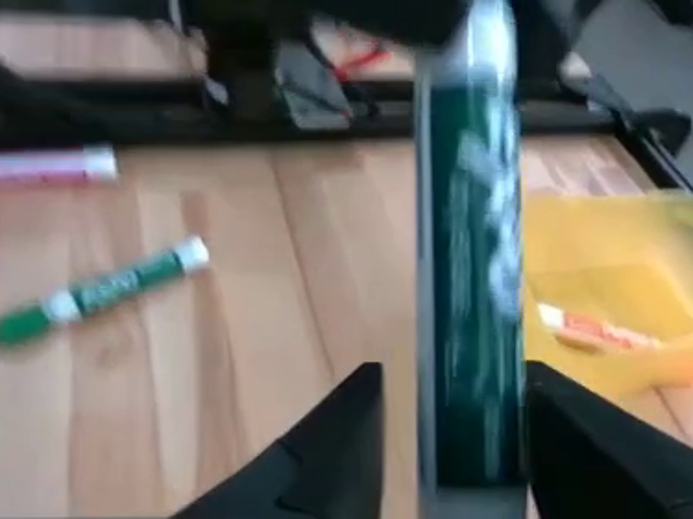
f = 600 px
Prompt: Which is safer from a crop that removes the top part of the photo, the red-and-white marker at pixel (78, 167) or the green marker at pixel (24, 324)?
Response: the green marker

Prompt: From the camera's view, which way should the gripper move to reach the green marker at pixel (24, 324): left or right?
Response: left

